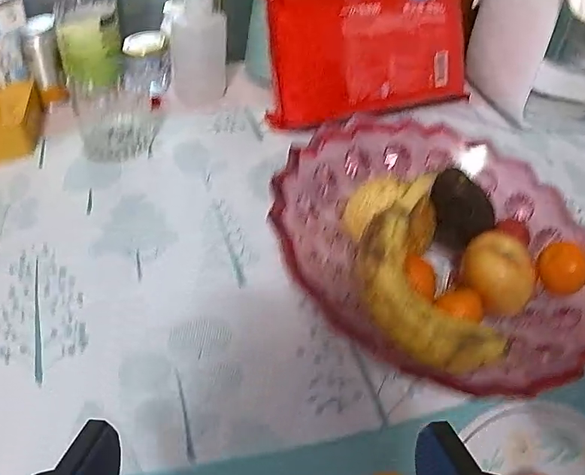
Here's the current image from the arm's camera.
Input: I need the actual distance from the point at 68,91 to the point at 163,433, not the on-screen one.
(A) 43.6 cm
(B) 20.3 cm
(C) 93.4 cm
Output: (A) 43.6 cm
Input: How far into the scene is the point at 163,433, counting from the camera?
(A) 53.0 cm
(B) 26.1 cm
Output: (B) 26.1 cm
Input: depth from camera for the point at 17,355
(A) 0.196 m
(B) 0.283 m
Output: (B) 0.283 m
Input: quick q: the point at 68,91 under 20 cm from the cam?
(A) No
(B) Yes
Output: (A) No
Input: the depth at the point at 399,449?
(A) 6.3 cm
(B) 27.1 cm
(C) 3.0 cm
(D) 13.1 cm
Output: (B) 27.1 cm
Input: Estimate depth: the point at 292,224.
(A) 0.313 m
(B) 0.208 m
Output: (A) 0.313 m
